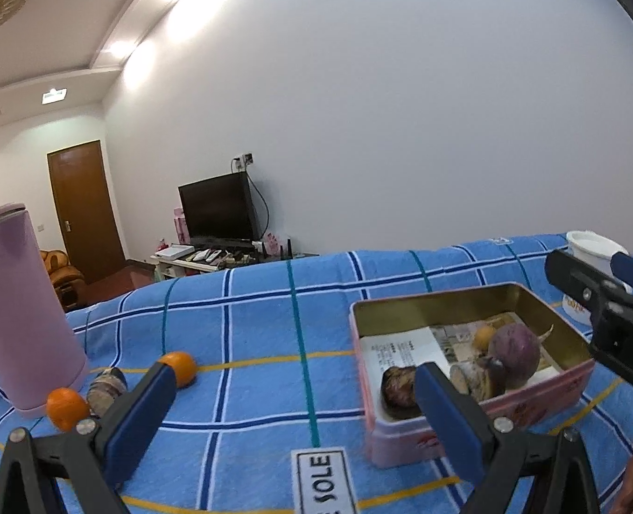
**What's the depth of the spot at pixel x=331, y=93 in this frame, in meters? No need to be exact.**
around 1.33 m

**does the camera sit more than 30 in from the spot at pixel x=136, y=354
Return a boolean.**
false

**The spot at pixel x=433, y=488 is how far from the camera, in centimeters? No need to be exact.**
around 12 cm

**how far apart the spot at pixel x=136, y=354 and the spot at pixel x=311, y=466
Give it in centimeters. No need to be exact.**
around 25 cm

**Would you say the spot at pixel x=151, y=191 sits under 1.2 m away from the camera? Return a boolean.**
false

